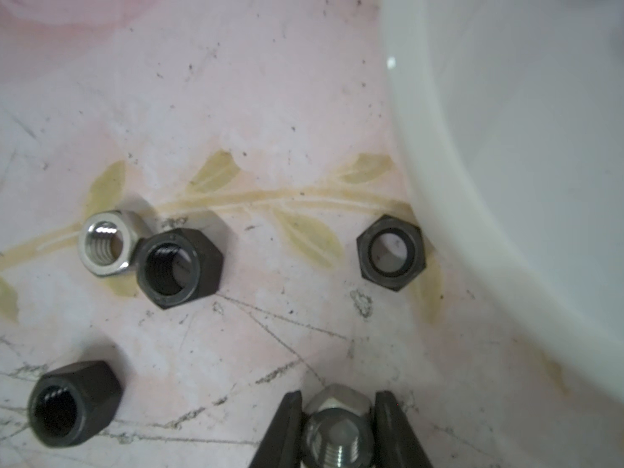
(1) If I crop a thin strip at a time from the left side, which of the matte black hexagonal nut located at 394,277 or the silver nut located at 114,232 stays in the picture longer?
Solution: the matte black hexagonal nut
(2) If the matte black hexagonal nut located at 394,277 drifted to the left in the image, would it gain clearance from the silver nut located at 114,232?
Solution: no
